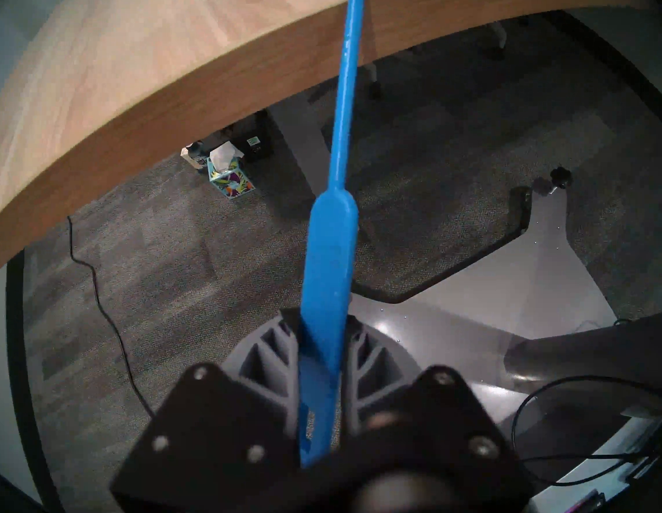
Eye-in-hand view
camera proximity pixel 88,137 vs pixel 269,308:
pixel 88,137
true distance pixel 71,191 to pixel 508,380 (centimetres):
78.4
pixel 399,2 camera range (centimetres):
10.5
depth margin pixel 288,171 over pixel 570,256 (centimetres):
36.8
more remote of pixel 71,191 and pixel 508,380:
pixel 508,380
Distance (pixel 570,256, pixel 399,2) (centimetres):
82.2
